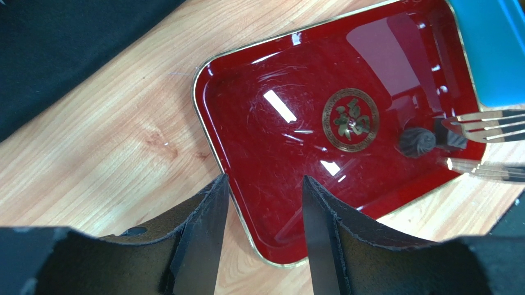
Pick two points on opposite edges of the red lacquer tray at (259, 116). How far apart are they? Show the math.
Physical size ≈ 17.5 cm
Edge pixels: (312, 27), (380, 217)
Apparent size = √((380 − 312)² + (217 − 27)²) = 202 px
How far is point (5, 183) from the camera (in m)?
0.175
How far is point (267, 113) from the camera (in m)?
0.214
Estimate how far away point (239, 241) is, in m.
0.214
